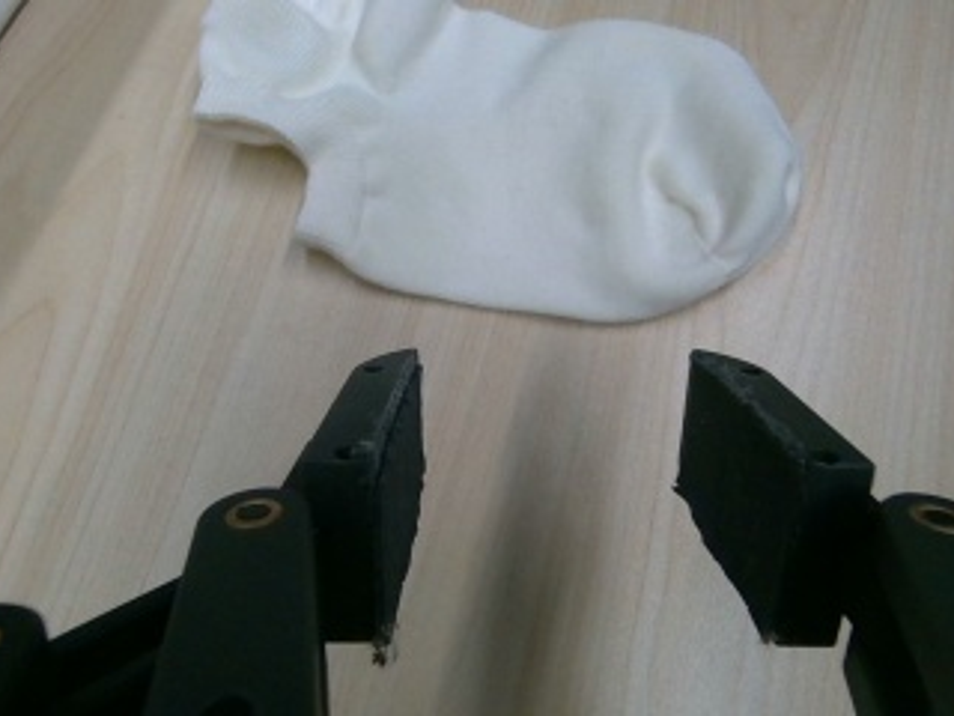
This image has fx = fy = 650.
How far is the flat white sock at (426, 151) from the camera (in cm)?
15.9
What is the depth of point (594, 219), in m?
0.164
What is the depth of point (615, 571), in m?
0.142
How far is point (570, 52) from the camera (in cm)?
17.3
